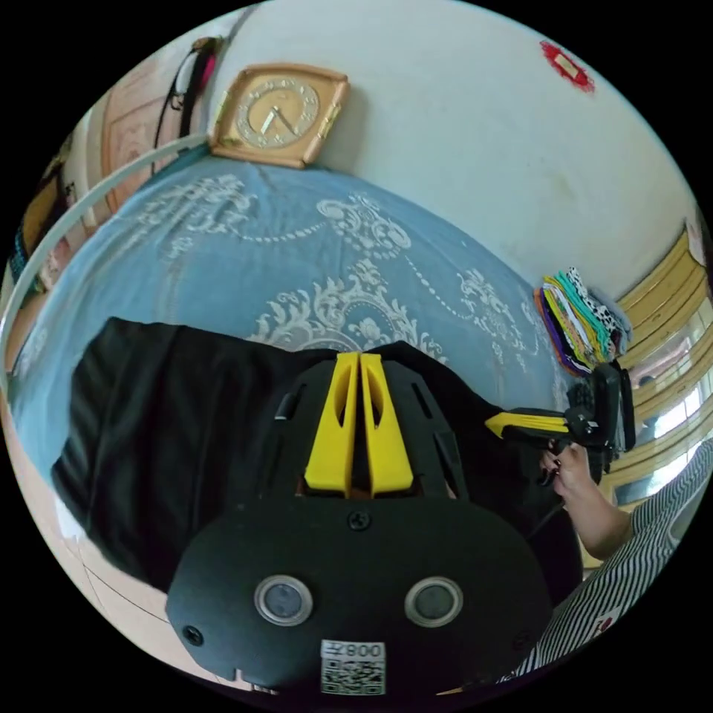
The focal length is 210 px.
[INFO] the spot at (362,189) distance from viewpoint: 61.7 cm
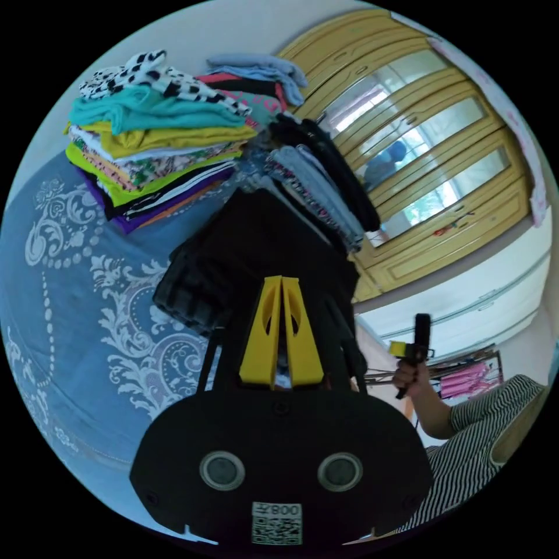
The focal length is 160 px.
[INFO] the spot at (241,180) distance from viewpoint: 52.5 cm
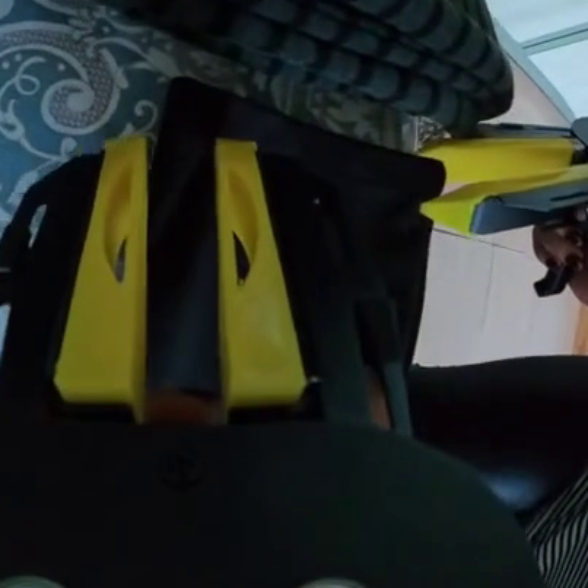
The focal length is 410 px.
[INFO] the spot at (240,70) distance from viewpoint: 23.1 cm
